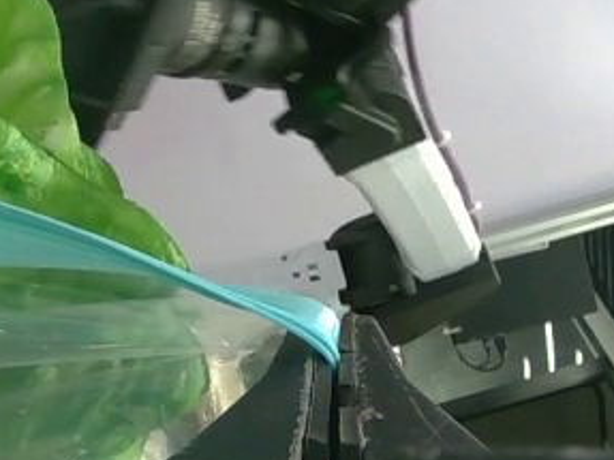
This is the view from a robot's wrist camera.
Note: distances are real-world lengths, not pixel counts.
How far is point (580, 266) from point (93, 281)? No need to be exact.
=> 1090 millimetres
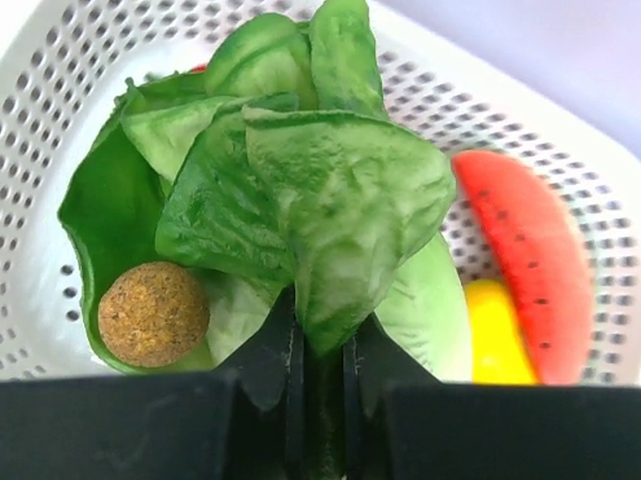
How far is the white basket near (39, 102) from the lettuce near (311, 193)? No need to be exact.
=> 185 millimetres
